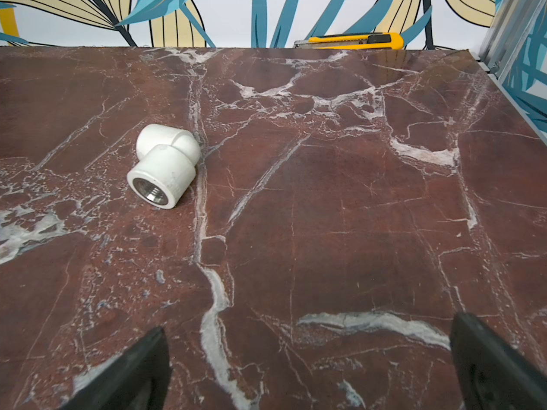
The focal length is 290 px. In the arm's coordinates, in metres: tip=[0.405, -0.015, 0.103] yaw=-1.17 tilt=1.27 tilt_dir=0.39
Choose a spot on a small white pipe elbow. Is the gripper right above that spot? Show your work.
Small white pipe elbow: at (167, 149)
Where the gripper would land: (306, 390)
Gap right in the image ≈ -0.110 m
Gap up in the image ≈ 0.131 m
Image right, in the arm's axes = (cos(yaw), sin(yaw)) = (cos(-1.17), sin(-1.17)) = (0.390, -0.921)
Image up, in the arm's axes = (-sin(yaw), cos(yaw)) = (0.921, 0.390)
Move = gap right × image right + gap up × image up = -0.110 × (0.390, -0.921) + 0.131 × (0.921, 0.390) = (0.078, 0.152) m
New position = tip + move = (0.405, -0.015) + (0.078, 0.152) = (0.483, 0.137) m
Distance to move = √(0.078² + 0.152²) = 0.171 m
Lined up (within 0.02 m)? 0.171 ≥ 0.02, so no
